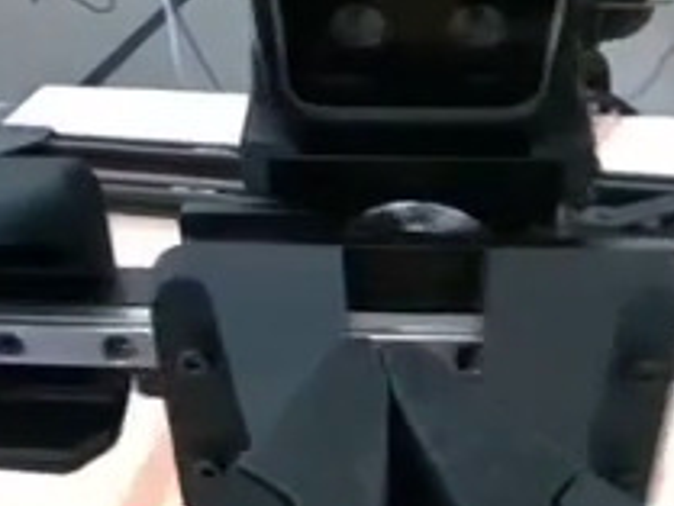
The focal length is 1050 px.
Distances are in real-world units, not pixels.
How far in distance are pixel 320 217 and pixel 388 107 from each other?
0.88 inches

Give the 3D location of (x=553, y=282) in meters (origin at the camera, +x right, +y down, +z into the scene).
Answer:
(0.031, 0.004, 0.155)

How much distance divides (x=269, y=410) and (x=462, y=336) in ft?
0.102

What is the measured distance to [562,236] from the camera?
6.88 inches

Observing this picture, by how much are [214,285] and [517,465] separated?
3.33 inches

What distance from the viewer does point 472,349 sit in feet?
0.514

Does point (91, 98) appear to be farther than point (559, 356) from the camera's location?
Yes

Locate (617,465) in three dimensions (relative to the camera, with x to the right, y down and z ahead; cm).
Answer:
(4.1, 3.1, 15.5)

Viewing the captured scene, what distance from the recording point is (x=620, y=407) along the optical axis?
0.155 metres

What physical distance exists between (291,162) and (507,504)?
114 millimetres

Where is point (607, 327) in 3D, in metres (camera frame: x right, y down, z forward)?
(0.039, 0.011, 0.155)

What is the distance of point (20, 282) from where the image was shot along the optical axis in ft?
0.573

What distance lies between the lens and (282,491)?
2.86 inches

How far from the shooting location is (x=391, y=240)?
0.167 metres

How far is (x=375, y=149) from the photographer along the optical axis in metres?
0.177

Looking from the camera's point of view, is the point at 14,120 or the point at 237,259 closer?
the point at 237,259

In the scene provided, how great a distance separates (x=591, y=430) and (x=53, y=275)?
0.089 meters

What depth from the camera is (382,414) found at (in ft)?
0.288

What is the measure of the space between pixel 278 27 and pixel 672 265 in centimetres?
7.0

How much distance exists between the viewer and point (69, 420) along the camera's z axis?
0.638 feet

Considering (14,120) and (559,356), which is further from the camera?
(14,120)
